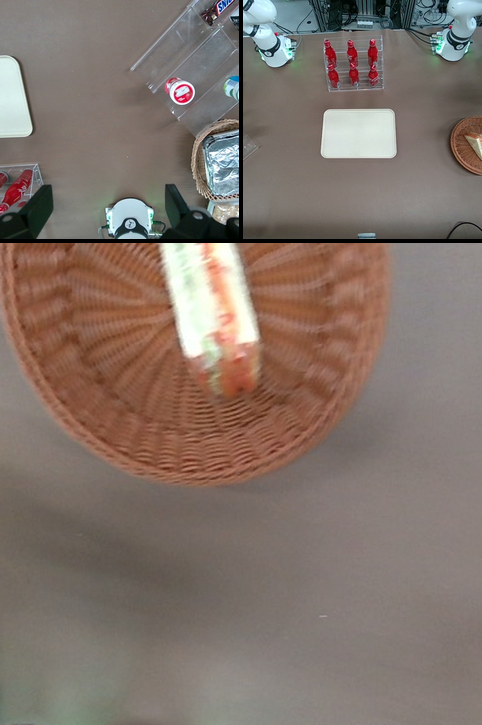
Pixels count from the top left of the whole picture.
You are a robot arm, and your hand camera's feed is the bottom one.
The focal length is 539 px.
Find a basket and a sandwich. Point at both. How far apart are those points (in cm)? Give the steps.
Basket: at (111, 430), depth: about 47.0 cm
Sandwich: at (208, 305), depth: about 35.4 cm
Difference across the image: about 10.6 cm
Depth difference = 47.0 - 35.4 = 11.6 cm
Distance = sqrt(difference across the image^2 + depth difference^2) = sqrt(10.6^2 + 11.6^2) = 15.7 cm
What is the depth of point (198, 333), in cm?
35.0
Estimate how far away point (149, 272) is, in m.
0.44
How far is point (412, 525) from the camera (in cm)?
52.8
